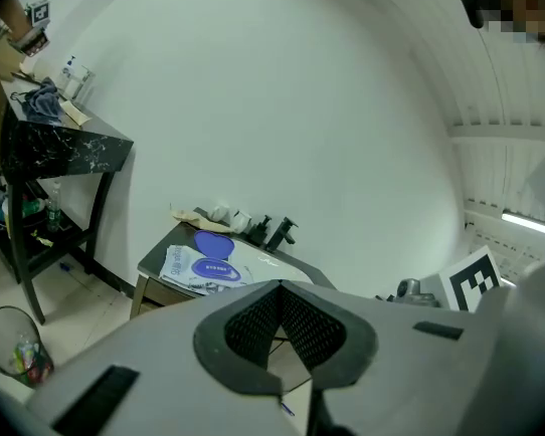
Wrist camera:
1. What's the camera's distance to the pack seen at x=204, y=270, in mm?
I'd estimate 290 mm.
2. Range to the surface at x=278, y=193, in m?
Approximately 0.705 m.
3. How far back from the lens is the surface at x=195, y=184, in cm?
Its depth is about 61.4 cm.
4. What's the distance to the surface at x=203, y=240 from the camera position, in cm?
Its depth is about 37.0 cm.
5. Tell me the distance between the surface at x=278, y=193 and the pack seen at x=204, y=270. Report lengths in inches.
About 19.7 in.
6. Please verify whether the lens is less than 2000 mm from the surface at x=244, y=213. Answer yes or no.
Yes
